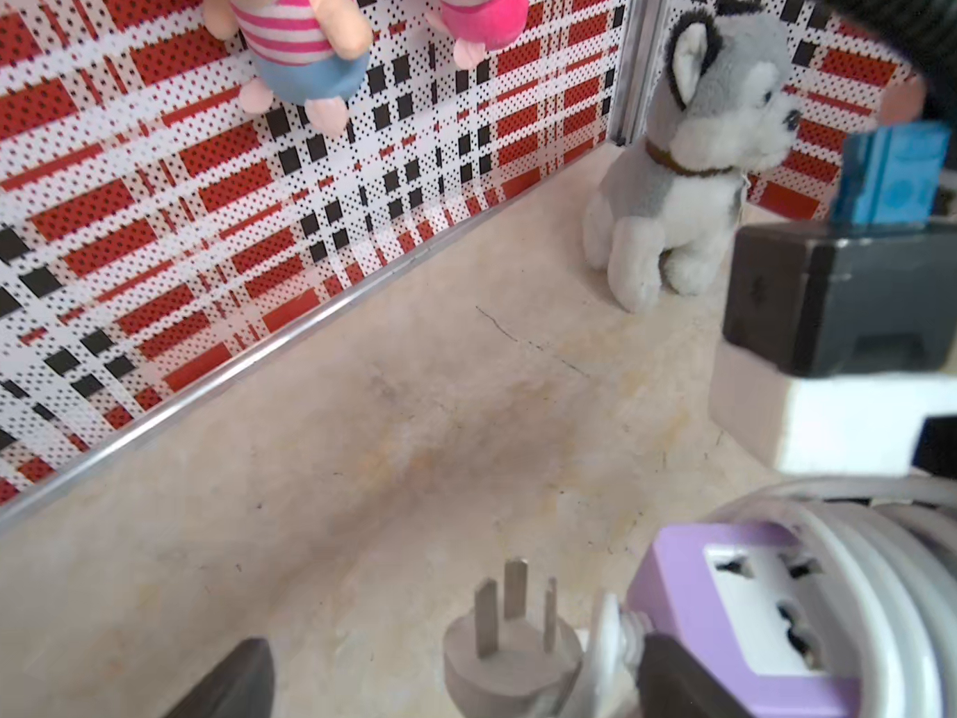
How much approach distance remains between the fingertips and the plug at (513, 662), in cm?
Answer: 1.2 cm more.
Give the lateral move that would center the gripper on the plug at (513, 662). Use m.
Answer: Just about 0.014 m right.
